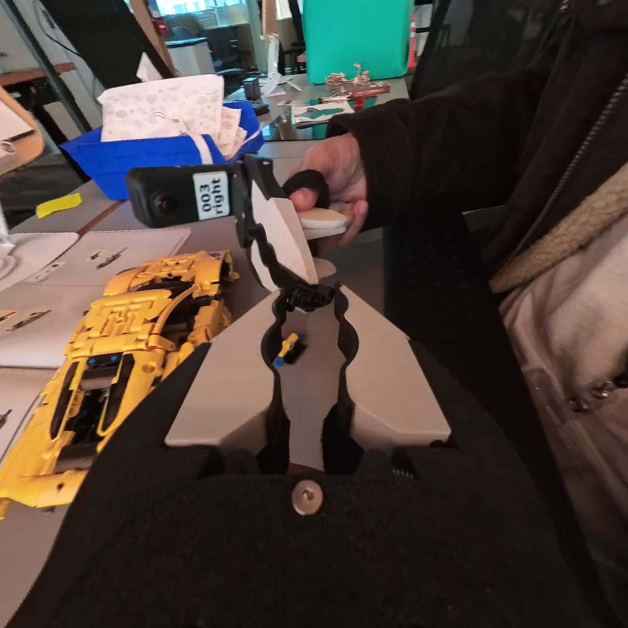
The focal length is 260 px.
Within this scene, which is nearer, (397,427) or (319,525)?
(319,525)

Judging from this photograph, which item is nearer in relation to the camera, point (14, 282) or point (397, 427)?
point (397, 427)

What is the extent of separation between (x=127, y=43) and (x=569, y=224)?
1.673 m

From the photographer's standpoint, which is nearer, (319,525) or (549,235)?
(319,525)

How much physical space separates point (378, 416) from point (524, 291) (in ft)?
0.817

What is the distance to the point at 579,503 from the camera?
154mm

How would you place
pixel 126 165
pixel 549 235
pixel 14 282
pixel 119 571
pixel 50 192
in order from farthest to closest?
pixel 50 192 > pixel 126 165 > pixel 14 282 > pixel 549 235 > pixel 119 571

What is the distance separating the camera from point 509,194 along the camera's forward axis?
29.3cm

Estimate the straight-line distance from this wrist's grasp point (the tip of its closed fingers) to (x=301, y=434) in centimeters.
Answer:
11.7

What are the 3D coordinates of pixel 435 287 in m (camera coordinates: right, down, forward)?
(0.120, -0.026, 0.260)

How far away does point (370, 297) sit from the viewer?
0.945 ft

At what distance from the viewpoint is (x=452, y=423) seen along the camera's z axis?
0.220 feet

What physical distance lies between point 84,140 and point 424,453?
71.3cm

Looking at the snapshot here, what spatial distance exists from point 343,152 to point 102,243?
411 millimetres

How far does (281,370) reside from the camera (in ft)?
0.785

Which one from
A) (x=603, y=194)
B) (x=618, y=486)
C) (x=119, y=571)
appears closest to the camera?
(x=119, y=571)

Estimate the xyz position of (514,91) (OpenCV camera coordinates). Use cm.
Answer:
(19.1, -21.2, 25.1)

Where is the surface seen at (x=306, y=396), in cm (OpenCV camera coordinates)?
(-0.6, 6.9, 22.1)

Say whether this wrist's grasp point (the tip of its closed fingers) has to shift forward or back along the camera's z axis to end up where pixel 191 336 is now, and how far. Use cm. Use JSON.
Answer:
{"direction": "forward", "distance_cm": 6.8}

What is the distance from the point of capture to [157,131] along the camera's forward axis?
1.625ft

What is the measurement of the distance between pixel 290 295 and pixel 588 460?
7.98 inches

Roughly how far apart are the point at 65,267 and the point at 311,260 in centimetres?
42.4

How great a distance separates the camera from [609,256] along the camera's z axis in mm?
163

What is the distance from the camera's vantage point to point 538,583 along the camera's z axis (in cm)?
4.1

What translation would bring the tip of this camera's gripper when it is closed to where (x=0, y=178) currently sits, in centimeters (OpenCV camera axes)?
(-324.4, -138.6, 257.6)

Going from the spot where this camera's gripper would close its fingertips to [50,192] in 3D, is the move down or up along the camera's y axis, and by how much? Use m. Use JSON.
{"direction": "up", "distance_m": 1.097}

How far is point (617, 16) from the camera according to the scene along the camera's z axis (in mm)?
156
